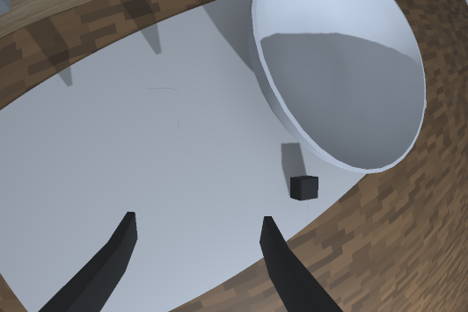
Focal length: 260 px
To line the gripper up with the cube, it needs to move 8.5 cm to the right.
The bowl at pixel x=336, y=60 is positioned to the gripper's right.
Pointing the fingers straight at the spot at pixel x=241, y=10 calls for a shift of 3.7 cm to the right and 13.9 cm up.
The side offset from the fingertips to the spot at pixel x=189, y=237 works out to 0.9 cm to the left.
